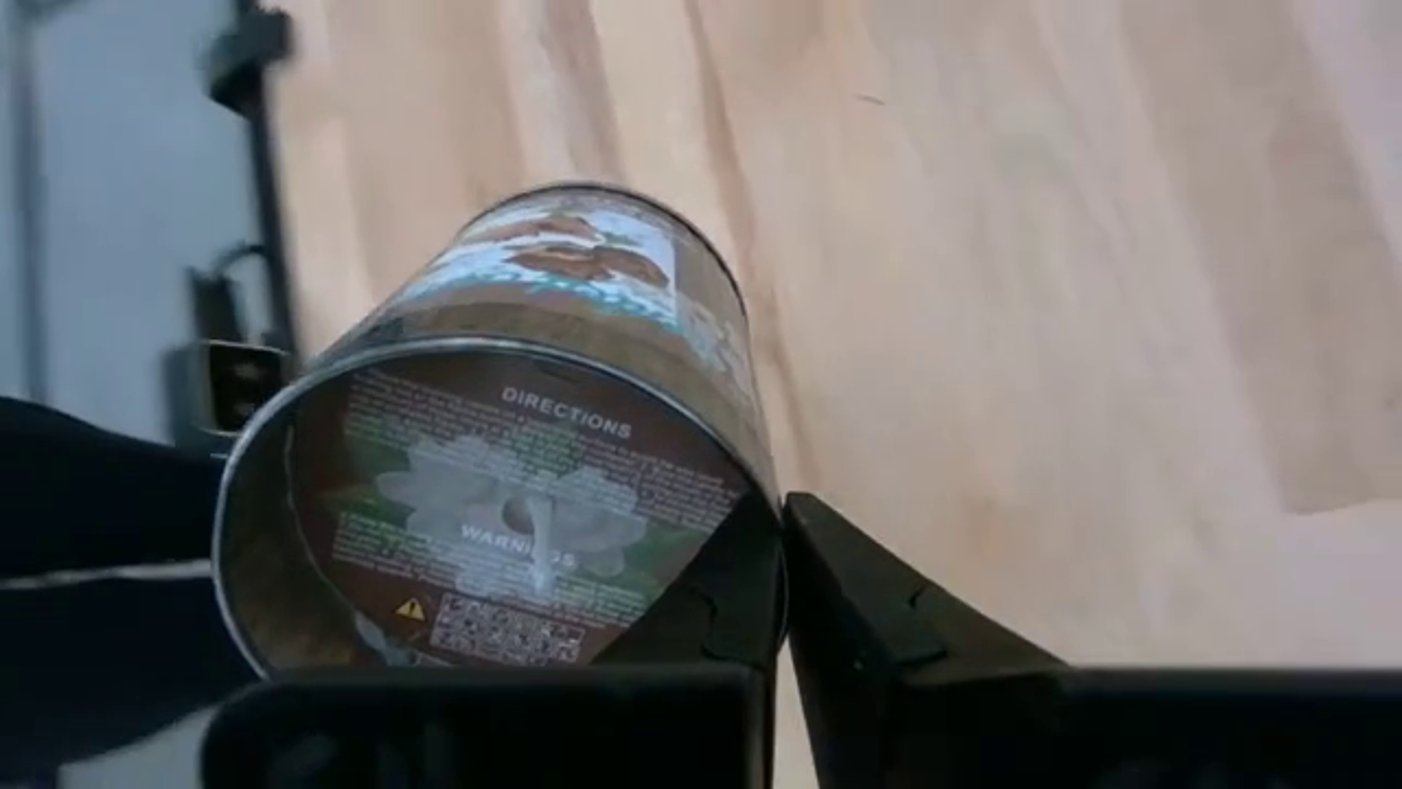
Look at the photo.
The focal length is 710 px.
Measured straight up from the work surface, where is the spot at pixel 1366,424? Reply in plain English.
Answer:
The spot at pixel 1366,424 is 0 mm above the work surface.
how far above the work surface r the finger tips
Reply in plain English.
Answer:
To bring its tips level with the work surface, the hand must descend 160 mm.
